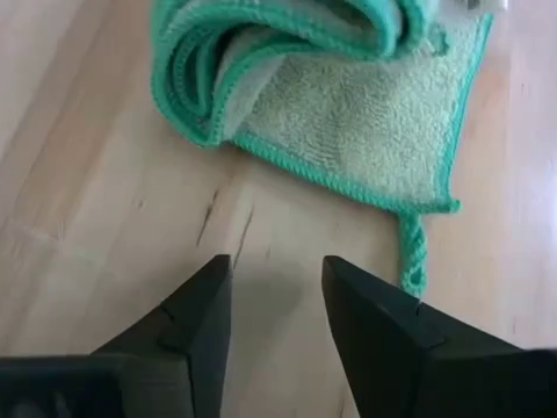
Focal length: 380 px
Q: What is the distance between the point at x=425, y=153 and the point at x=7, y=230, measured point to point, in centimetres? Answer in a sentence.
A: A string stretched from the point at x=425, y=153 to the point at x=7, y=230 would measure 13.2 centimetres.
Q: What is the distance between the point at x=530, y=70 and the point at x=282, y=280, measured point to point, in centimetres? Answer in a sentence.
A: A string stretched from the point at x=530, y=70 to the point at x=282, y=280 would measure 13.8 centimetres.
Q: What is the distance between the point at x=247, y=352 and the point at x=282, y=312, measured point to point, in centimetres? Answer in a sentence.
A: A string stretched from the point at x=247, y=352 to the point at x=282, y=312 would measure 1.5 centimetres.
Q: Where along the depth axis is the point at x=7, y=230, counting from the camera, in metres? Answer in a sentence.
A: Looking through the camera, the point at x=7, y=230 is about 0.099 metres away.
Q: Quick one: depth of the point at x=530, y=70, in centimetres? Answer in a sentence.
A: The point at x=530, y=70 appears at a camera distance of 16.2 centimetres.
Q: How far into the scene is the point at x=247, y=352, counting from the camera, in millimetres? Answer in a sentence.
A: Along the camera's viewing axis, the point at x=247, y=352 is 106 millimetres out.
